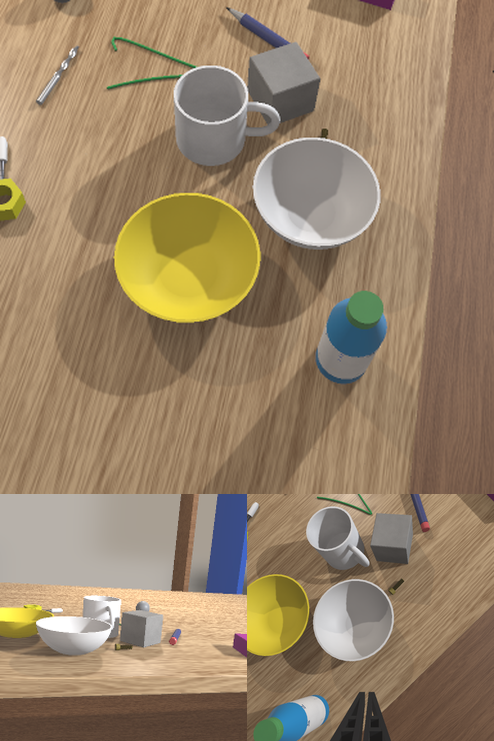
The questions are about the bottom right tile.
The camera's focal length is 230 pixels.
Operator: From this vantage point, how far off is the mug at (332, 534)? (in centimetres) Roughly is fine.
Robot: 44 centimetres
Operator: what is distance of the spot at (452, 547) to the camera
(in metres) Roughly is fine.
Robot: 0.40 metres
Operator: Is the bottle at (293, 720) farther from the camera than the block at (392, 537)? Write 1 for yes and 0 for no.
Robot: 0
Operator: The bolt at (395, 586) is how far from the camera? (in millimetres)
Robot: 396 millimetres
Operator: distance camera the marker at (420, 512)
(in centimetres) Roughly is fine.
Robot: 41 centimetres
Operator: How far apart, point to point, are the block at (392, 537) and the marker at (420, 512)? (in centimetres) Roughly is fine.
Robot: 10 centimetres
